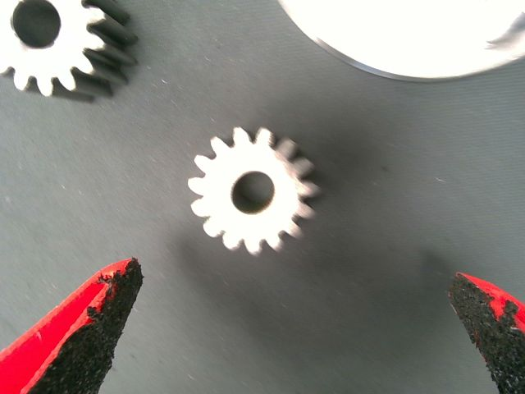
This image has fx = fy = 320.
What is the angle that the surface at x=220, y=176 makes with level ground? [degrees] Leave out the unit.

5

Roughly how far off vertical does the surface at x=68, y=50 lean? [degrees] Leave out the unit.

89

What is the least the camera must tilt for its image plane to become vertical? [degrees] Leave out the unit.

80

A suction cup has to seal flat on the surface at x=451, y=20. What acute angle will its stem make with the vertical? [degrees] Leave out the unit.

1

